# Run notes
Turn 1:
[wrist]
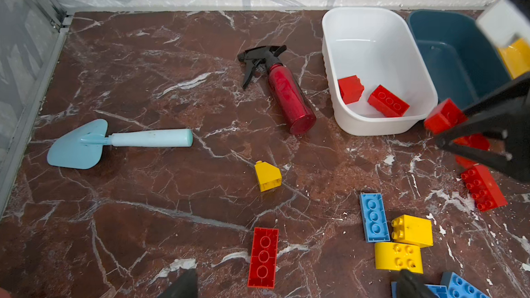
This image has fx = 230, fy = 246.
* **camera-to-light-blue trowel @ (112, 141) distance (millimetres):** 321
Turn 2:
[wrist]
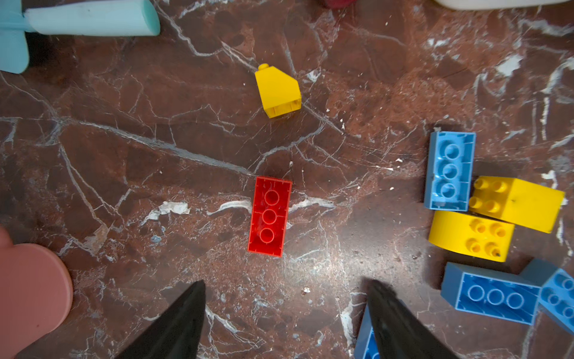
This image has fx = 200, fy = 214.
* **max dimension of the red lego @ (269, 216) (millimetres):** 64
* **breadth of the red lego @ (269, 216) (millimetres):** 32
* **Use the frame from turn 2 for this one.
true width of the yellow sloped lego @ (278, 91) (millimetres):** 32
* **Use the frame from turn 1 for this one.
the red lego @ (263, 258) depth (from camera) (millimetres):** 287
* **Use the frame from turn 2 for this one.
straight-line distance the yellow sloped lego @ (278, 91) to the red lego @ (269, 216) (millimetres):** 98
